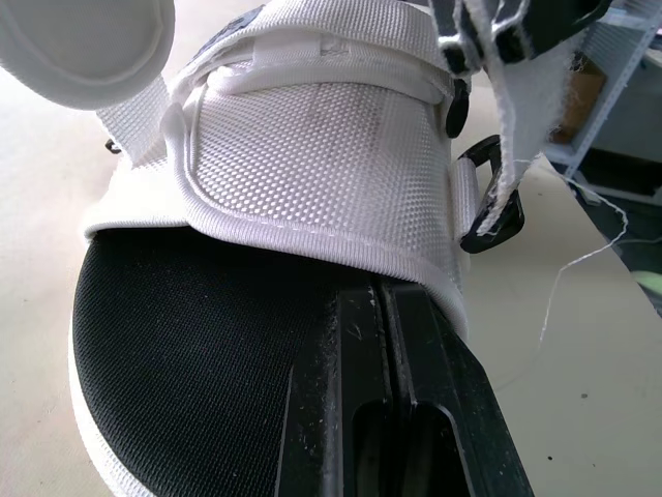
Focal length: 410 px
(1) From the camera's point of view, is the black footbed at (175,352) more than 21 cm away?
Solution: No
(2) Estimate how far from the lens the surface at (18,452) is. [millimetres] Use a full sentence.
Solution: The surface at (18,452) appears at a camera distance of 90 mm.
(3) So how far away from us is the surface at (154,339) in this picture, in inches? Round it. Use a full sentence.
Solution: The camera is separated from the surface at (154,339) by 4 in.
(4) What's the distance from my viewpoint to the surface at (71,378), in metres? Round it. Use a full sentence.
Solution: Relative to the camera, the surface at (71,378) sits at a depth of 0.10 m.
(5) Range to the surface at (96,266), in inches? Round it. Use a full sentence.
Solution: From where the picture was taken, the surface at (96,266) is about 4 in away.
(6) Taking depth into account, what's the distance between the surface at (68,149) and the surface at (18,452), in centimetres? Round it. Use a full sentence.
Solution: The surface at (18,452) lies at a distance from the surface at (68,149) of about 15 cm.
